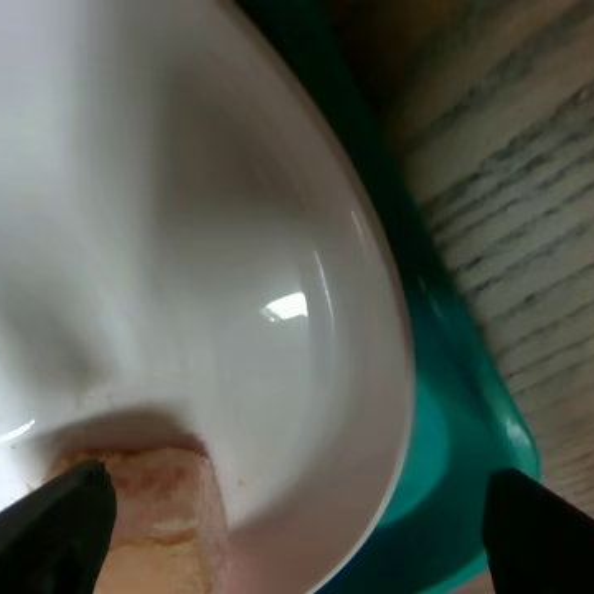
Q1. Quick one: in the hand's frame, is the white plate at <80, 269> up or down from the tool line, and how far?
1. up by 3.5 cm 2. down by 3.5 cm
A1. 1

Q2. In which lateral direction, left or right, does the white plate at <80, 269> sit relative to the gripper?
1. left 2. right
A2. 1

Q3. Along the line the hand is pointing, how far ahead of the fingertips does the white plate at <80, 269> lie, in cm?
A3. 1.7 cm.

